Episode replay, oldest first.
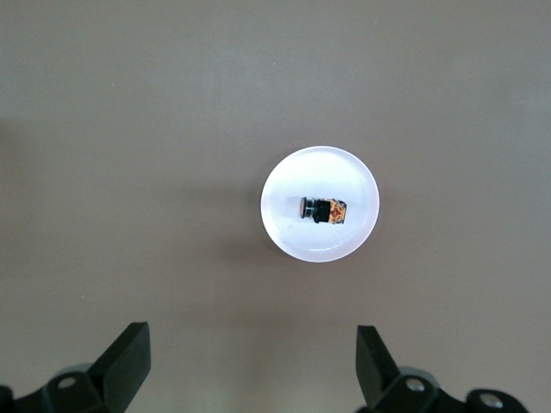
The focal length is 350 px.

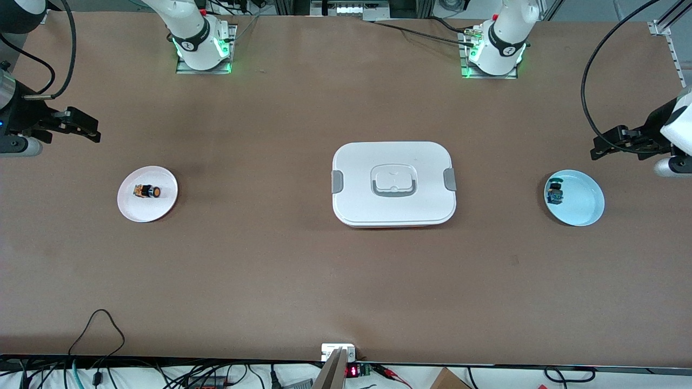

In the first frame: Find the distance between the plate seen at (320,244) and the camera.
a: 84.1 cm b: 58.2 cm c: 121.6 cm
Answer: b
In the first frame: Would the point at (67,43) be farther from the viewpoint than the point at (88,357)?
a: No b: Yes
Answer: a
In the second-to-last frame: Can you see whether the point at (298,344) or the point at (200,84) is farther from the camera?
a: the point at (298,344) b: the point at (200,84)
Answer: a
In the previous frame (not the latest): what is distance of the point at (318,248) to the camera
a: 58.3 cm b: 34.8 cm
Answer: a
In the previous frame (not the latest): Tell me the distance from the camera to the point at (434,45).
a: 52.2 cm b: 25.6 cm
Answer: a
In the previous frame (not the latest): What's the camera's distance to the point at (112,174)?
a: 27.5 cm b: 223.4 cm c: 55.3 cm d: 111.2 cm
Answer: c
